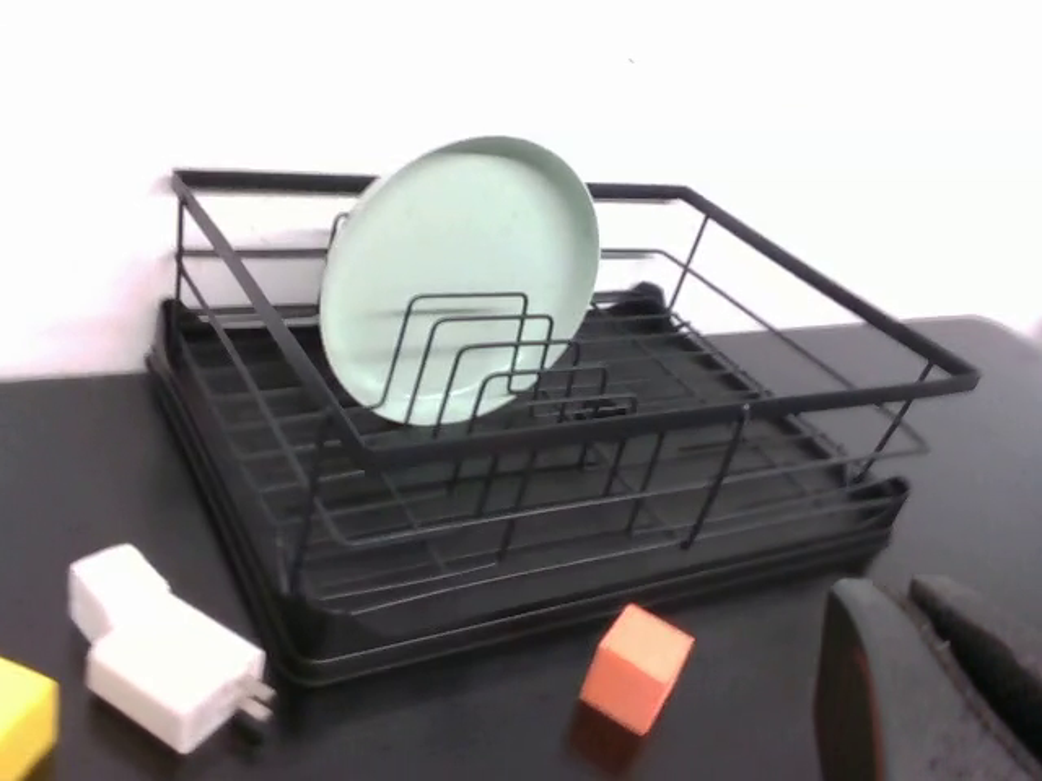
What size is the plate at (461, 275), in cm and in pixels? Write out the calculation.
Physical size ≈ 18.4 cm
Edges: (459, 142), (459, 420)
Size in pixels = 420 − 142 = 278 px
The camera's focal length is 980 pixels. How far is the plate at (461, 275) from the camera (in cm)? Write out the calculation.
Depth = focal length × physical size ÷ size in pixels = 980 × 18.4 ÷ 278 = 64.9 cm
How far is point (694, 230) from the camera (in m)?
0.861
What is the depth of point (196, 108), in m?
0.599
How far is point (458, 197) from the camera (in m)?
0.605
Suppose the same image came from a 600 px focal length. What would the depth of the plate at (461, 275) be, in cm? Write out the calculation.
Depth = focal length × physical size ÷ size in pixels = 600 × 18.4 ÷ 278 = 39.7 cm
